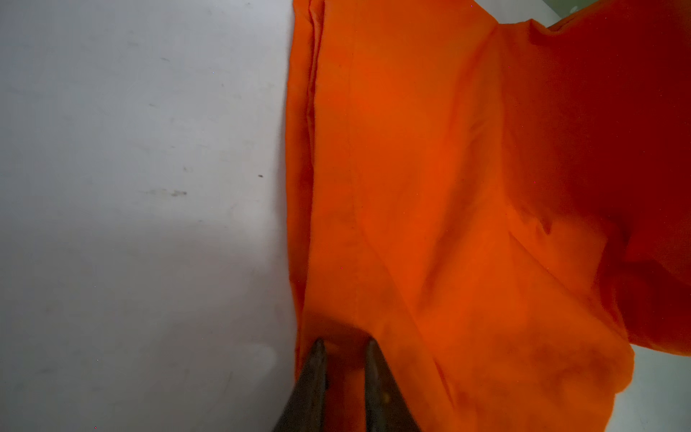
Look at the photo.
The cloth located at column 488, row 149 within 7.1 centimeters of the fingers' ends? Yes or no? No.
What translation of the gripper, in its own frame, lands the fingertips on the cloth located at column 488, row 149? Right: 9.7 centimeters, up: 5.0 centimeters and forward: 9.8 centimeters.
